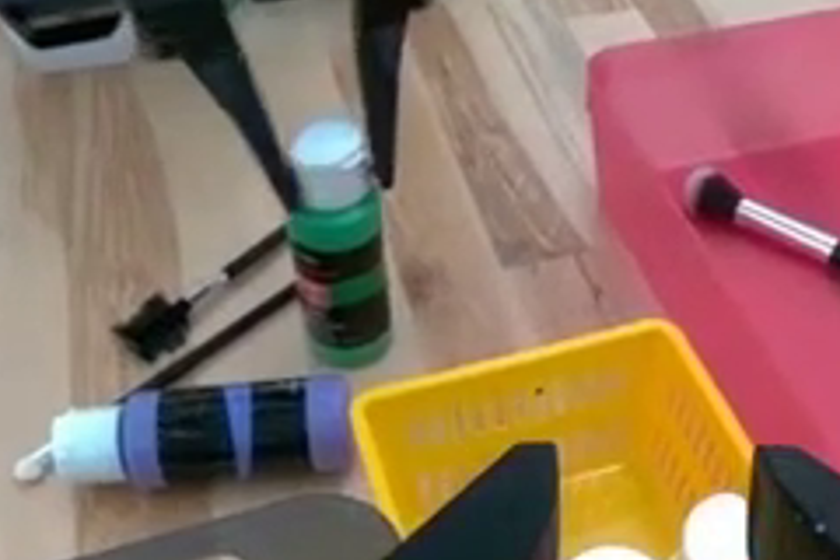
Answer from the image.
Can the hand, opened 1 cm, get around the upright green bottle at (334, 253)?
no
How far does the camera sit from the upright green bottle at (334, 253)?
39.8 cm
